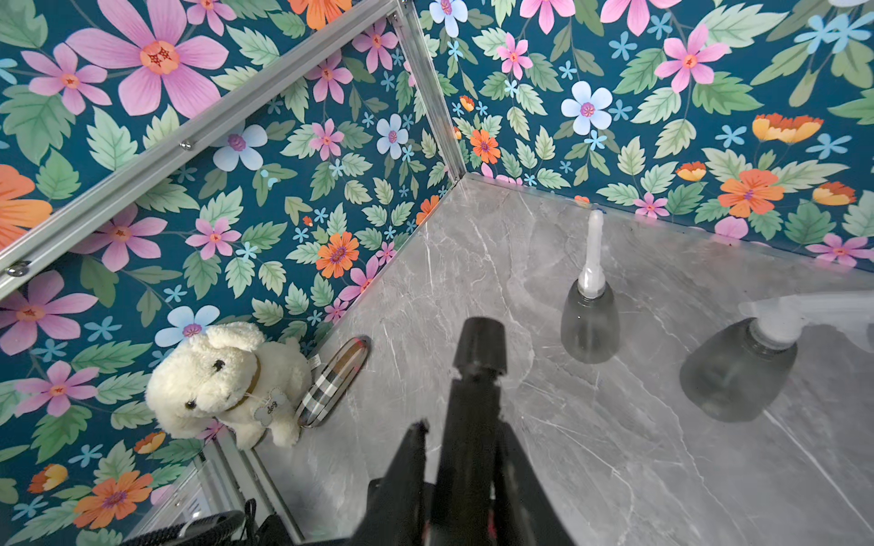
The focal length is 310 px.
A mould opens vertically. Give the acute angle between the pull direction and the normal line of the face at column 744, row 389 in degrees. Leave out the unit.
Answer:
83
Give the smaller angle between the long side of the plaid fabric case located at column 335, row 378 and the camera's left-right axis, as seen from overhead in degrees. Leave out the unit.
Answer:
53
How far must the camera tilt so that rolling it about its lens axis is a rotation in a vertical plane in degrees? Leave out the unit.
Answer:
48
